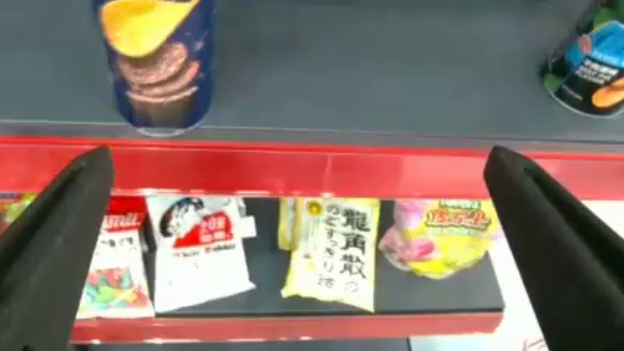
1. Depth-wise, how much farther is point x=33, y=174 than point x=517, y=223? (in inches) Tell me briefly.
By about 7.7 inches.
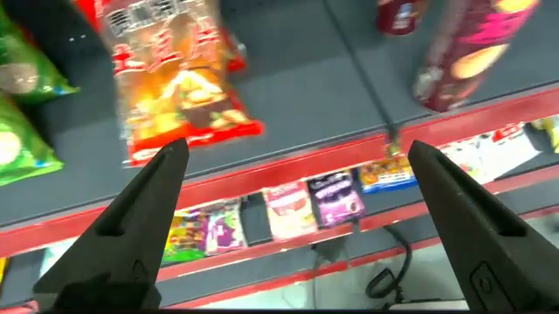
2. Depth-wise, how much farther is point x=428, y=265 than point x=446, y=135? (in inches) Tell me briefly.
By about 28.4 inches.
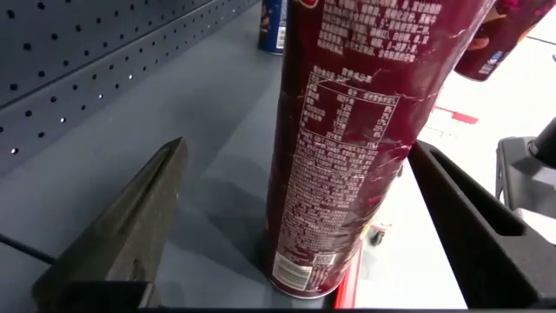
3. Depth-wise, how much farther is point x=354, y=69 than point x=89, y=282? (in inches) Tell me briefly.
By about 1.2 inches.
